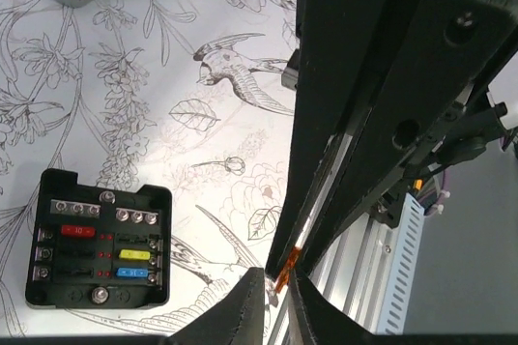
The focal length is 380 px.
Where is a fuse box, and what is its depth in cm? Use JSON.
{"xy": [100, 253], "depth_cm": 25.4}
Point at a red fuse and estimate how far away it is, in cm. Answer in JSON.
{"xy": [71, 231], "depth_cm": 24.1}
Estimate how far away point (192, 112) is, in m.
0.35
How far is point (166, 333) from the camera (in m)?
0.29
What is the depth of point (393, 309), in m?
0.43
